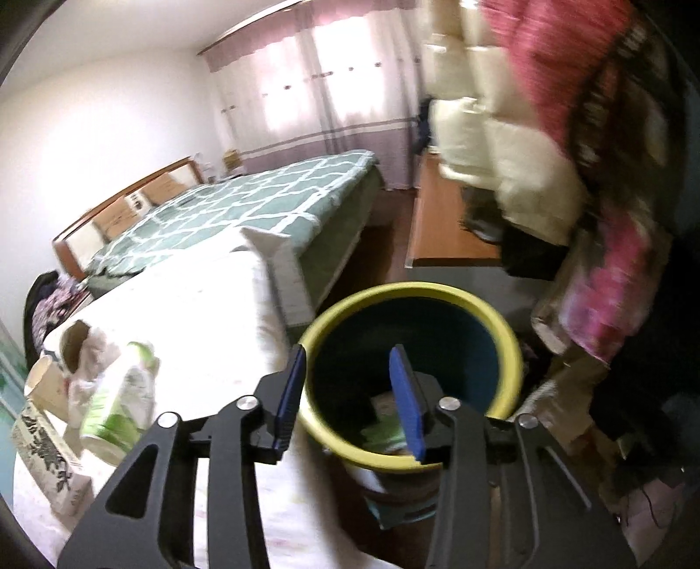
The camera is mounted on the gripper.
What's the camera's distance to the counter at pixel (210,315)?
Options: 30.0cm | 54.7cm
30.0cm
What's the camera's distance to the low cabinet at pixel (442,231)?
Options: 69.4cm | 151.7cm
69.4cm
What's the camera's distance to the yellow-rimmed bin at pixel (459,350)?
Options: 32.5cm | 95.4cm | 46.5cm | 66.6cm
32.5cm
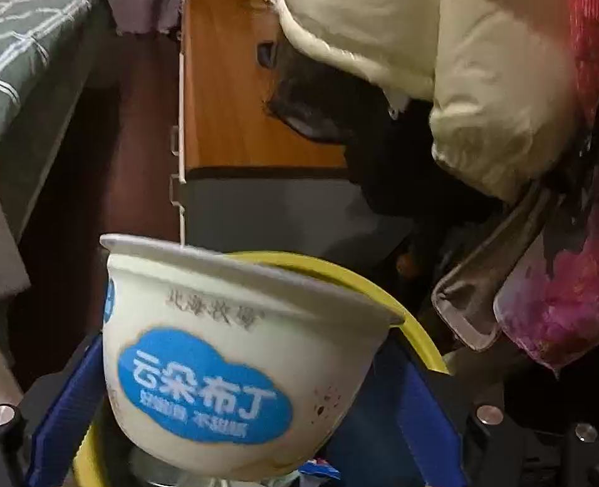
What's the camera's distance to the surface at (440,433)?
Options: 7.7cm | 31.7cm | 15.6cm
7.7cm
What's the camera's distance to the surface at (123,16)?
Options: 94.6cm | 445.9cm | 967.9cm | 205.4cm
205.4cm
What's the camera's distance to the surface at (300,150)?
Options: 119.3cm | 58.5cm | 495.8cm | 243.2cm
58.5cm
